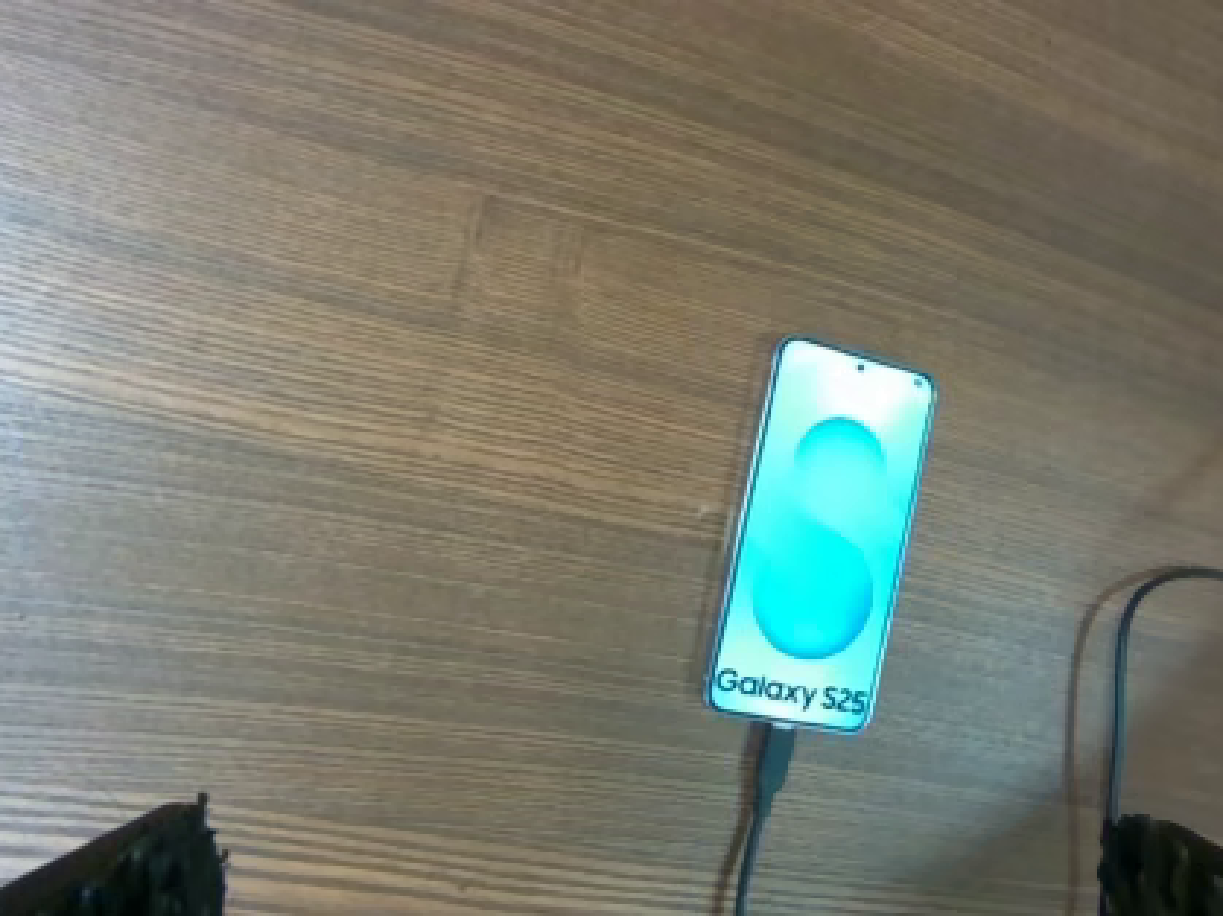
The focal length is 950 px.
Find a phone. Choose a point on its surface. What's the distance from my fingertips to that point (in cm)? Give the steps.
Where the fingertips would meet: pixel (670, 862), depth ~ 9.5 cm
Phone: pixel (842, 439), depth ~ 36.9 cm
Forward = object depth - fingertip depth = 36.9 - 9.5 = 27.4 cm
Right of the fingertips ~ 6.4 cm
Down from the fingertips ~ -6.8 cm
Straight-line distance = sqrt(forward**2 + right**2 + down**2) = sqrt(27.4**2 + 6.4**2 + (-6.8)**2) = 28.9 cm
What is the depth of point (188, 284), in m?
0.303
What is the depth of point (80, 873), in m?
0.076
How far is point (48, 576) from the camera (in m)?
0.294
